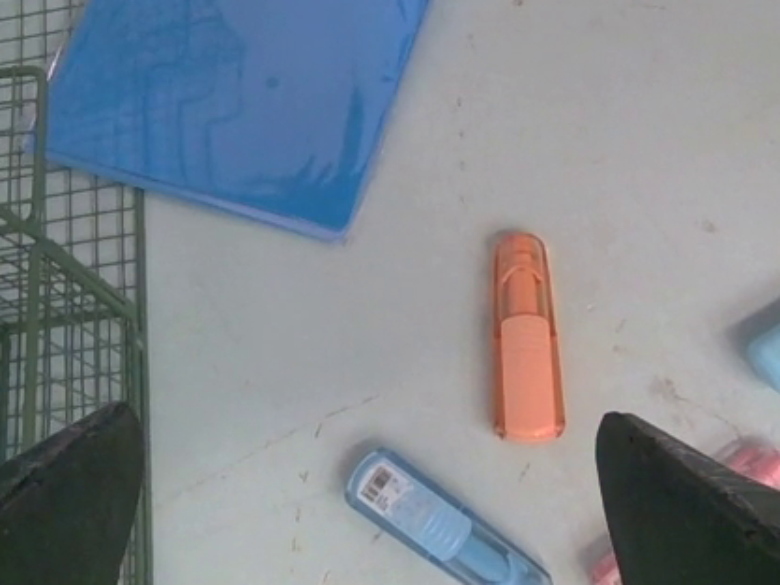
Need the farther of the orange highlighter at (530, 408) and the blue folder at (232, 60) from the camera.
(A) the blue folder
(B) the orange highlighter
(A)

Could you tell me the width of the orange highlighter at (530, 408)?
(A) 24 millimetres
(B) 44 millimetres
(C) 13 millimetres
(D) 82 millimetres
(A)

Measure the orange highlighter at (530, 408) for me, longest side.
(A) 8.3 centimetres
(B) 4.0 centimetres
(A)

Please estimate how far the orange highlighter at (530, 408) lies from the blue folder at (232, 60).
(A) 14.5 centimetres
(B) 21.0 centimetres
(B)

